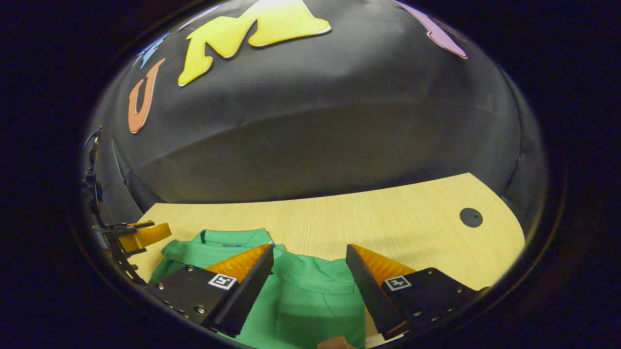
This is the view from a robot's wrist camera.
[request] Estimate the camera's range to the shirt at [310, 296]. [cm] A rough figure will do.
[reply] Approximately 13 cm.
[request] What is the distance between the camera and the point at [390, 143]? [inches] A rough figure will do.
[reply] Roughly 9 in from the viewpoint.
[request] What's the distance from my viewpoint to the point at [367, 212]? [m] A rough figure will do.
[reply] Depth: 0.23 m.
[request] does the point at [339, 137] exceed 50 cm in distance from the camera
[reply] No
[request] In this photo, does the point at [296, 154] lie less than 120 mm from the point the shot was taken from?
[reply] No
